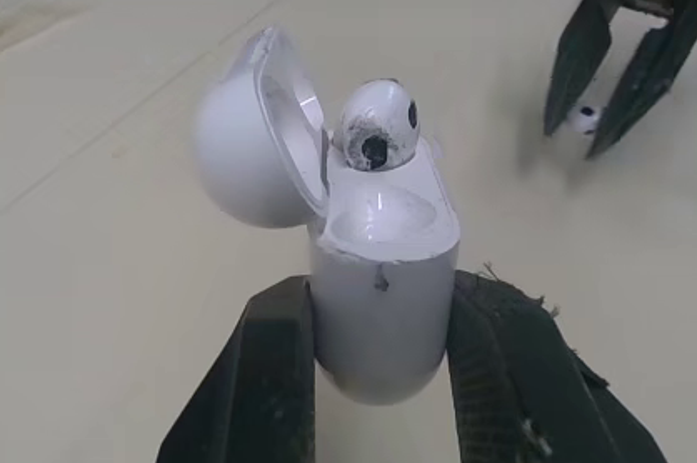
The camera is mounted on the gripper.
From where this photo was taken, how far away is the earbud @ (377, 139), in centimeters? Tell me briefly.
=> Approximately 8.7 centimeters.
To grasp the earbud @ (377, 139), what opening width is needed, in centimeters? Tell me briefly.
=> Around 1.1 centimeters, I'd say.
